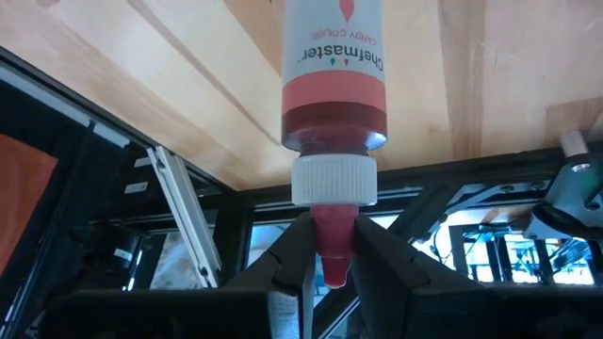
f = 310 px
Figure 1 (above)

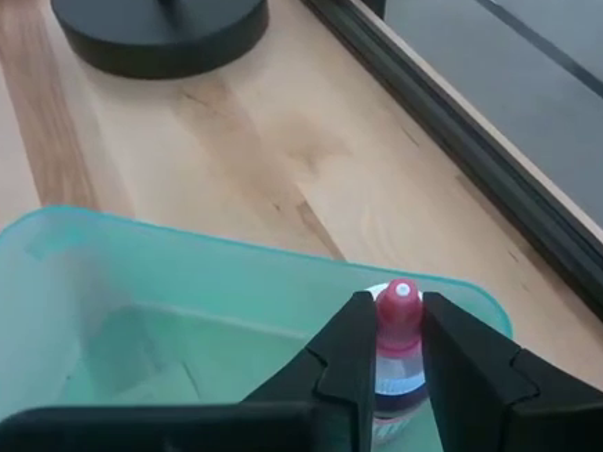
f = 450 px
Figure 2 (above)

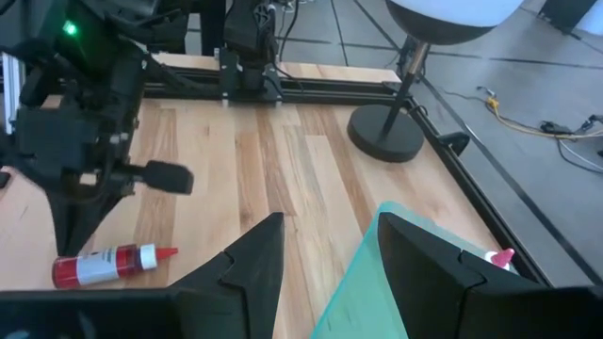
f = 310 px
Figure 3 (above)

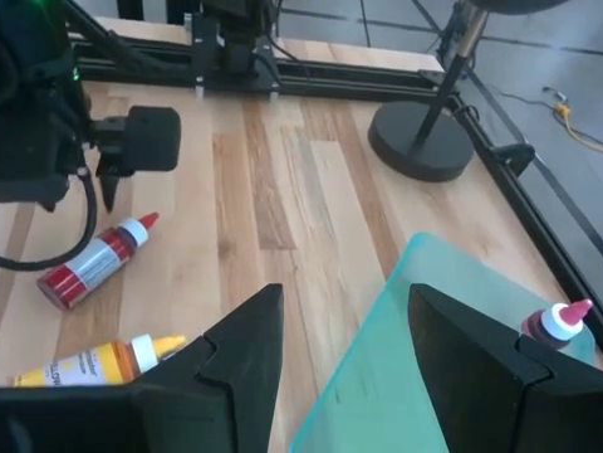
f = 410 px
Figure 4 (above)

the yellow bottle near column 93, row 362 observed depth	29.7 cm
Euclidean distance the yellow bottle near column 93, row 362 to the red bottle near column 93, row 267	8.8 cm
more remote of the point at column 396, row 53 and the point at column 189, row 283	the point at column 396, row 53
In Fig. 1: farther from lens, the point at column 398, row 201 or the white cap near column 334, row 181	the point at column 398, row 201
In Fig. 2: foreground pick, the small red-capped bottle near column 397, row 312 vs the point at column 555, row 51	the small red-capped bottle near column 397, row 312
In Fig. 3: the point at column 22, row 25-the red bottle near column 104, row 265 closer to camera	the point at column 22, row 25
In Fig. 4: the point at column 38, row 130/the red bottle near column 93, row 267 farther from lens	the red bottle near column 93, row 267
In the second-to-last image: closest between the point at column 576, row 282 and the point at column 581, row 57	the point at column 576, row 282
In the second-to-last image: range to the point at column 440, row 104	251.0 cm
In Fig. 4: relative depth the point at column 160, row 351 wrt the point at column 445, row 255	-8.2 cm
